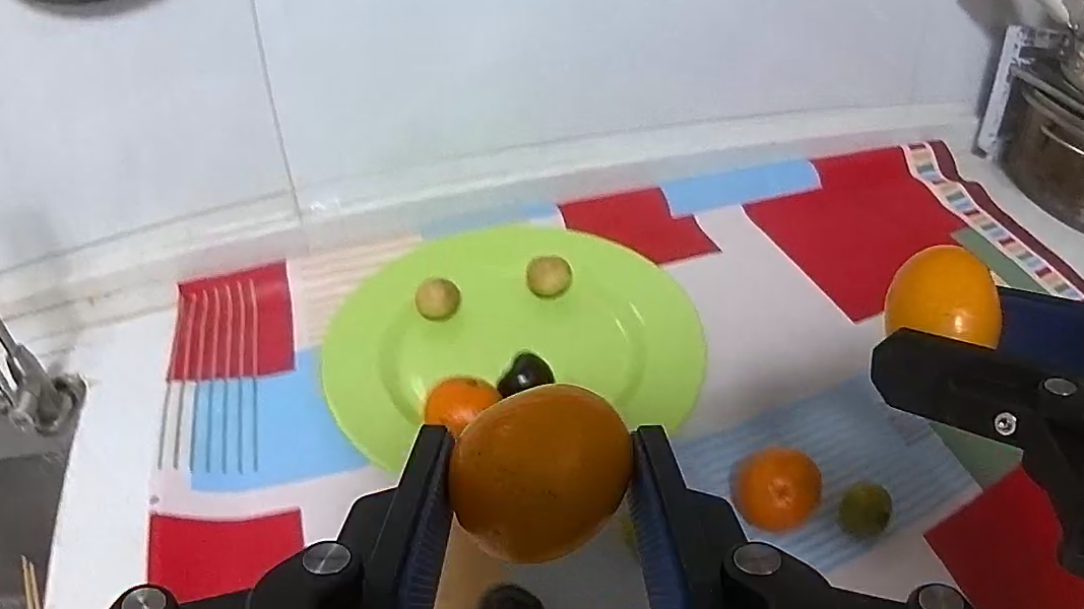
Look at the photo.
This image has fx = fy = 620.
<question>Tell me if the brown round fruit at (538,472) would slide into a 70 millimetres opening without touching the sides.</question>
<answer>yes</answer>
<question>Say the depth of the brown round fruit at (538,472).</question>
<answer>100 millimetres</answer>
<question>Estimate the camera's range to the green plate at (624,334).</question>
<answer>369 millimetres</answer>
